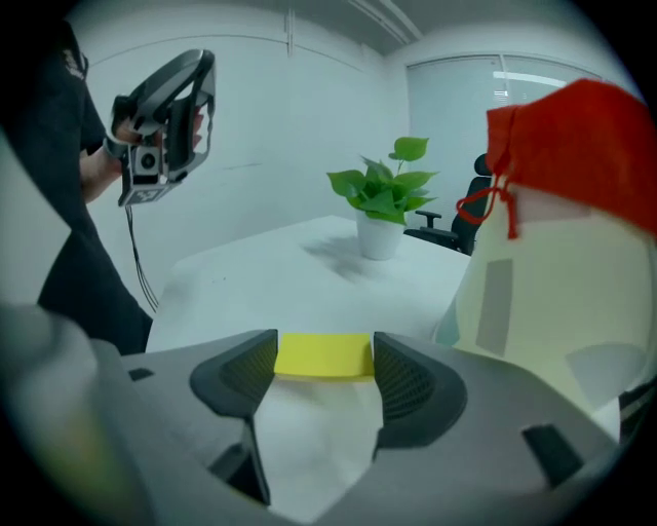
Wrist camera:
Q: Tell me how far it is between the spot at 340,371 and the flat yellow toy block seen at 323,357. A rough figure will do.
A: 14 mm
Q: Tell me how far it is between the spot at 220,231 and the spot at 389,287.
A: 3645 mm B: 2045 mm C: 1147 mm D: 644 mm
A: C: 1147 mm
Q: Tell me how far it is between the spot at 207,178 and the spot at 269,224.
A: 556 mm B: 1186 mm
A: A: 556 mm
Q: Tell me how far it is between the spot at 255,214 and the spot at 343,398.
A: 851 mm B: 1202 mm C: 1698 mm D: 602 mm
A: B: 1202 mm
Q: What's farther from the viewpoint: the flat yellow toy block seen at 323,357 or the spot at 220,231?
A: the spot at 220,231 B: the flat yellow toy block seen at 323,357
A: A: the spot at 220,231
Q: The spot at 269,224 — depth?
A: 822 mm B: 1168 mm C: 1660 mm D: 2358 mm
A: B: 1168 mm
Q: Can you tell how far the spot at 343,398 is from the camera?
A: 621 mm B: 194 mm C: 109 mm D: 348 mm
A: C: 109 mm
